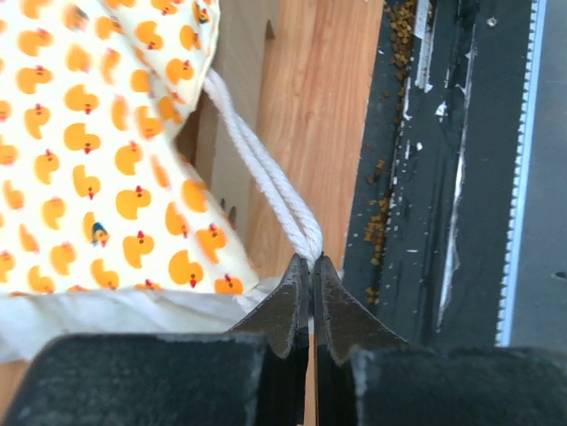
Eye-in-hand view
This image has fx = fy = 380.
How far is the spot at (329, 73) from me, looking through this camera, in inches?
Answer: 15.6
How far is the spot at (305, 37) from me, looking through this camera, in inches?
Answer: 15.9
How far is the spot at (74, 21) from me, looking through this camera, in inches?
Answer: 8.5
